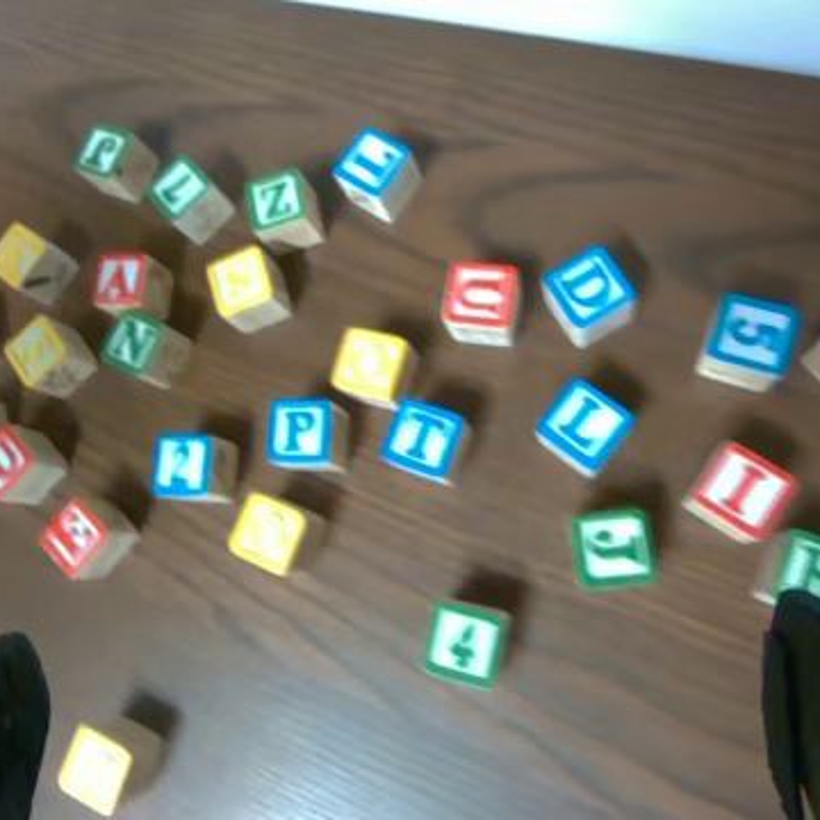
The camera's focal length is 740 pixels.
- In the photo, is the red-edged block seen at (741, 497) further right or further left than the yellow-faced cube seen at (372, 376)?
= right
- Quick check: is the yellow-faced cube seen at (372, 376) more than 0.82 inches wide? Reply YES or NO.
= YES.
